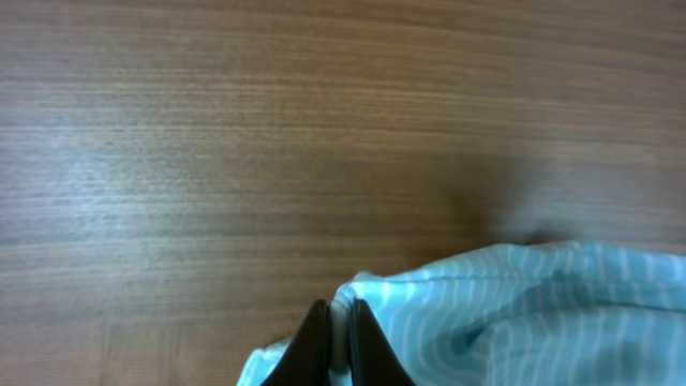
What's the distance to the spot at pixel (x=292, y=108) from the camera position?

around 21.1 centimetres

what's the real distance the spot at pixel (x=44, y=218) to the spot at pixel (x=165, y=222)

around 6.5 centimetres

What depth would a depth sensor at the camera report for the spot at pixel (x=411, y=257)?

around 21.3 centimetres

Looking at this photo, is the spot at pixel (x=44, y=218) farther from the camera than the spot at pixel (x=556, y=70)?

no

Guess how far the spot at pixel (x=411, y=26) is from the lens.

around 22.3 centimetres

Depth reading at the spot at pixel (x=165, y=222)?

around 19.9 centimetres

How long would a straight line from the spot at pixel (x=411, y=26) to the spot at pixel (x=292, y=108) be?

around 9.4 centimetres

